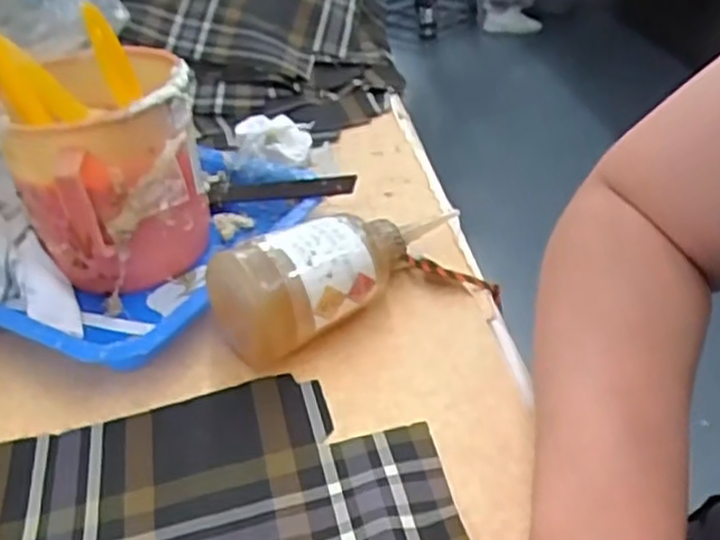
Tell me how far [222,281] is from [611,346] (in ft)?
0.679

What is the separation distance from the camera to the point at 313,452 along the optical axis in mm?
361

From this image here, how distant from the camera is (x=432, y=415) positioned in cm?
37.2

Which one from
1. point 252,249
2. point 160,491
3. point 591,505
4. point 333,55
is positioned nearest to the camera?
point 591,505

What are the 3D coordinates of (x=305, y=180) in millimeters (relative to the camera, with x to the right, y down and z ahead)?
(-39, -63, 527)

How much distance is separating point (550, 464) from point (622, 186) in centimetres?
13.8

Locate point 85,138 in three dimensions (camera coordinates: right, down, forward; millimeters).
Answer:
(-153, -74, 413)

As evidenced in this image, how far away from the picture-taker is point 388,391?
15.32 inches

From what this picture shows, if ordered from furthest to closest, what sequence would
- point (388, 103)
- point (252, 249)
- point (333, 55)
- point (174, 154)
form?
point (333, 55), point (388, 103), point (174, 154), point (252, 249)

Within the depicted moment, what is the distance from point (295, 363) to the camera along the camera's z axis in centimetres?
40.9

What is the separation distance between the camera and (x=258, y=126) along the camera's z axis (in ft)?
2.080

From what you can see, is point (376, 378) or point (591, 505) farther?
point (376, 378)

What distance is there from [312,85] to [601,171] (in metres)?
0.417

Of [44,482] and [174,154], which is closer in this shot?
[44,482]

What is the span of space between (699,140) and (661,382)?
11.3 cm

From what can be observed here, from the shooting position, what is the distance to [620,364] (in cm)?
29.9

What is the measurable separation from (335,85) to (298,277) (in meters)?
0.370

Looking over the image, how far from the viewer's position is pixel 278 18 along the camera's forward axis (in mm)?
748

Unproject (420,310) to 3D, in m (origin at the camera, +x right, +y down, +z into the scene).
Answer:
(0.036, 0.025, 0.444)

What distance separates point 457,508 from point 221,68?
1.675ft

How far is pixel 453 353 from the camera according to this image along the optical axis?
0.406 m

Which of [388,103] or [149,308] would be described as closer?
[149,308]

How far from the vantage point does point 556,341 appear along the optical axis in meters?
0.315
